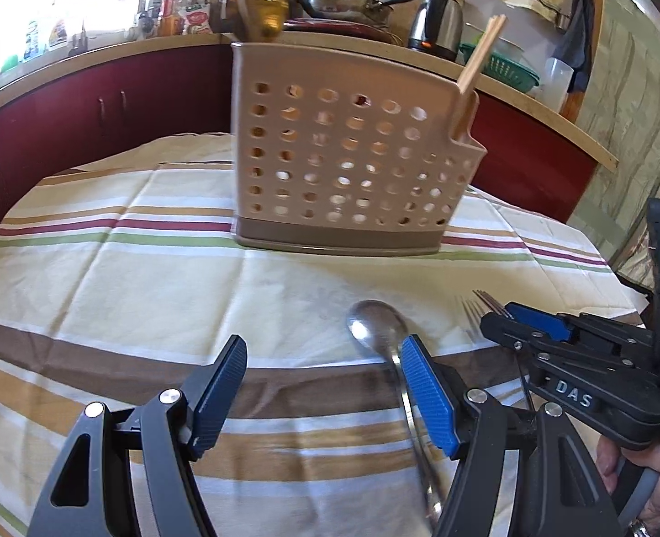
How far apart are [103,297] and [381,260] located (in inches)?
8.48

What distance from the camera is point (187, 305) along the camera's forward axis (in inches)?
6.41

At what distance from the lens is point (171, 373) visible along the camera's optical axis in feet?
0.426

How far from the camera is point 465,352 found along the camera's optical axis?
0.173 meters

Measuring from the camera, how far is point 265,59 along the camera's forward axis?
0.387 ft

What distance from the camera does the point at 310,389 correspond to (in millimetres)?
141

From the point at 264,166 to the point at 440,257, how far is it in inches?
6.73

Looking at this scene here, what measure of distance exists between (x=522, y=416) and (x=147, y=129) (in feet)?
2.869

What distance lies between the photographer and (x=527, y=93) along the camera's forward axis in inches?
26.14

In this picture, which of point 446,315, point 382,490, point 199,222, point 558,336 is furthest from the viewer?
point 199,222

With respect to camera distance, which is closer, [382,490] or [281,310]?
[382,490]

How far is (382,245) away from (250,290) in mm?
112

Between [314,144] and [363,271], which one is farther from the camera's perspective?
[363,271]

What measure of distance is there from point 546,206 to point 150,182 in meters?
0.786

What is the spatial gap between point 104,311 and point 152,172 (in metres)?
0.201

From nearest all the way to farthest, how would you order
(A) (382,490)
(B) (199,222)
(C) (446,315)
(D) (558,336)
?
(A) (382,490) → (D) (558,336) → (C) (446,315) → (B) (199,222)

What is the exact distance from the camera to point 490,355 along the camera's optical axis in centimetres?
17.4

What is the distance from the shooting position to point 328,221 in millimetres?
203

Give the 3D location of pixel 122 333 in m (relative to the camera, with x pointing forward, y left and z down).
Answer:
(0.137, 0.129, 0.041)

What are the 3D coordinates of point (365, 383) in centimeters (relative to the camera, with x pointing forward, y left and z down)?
(14.9, -2.0, 6.5)

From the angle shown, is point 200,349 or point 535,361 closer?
point 535,361

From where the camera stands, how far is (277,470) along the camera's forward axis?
10.7cm

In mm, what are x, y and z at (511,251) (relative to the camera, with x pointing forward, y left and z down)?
(277, -211, -20)
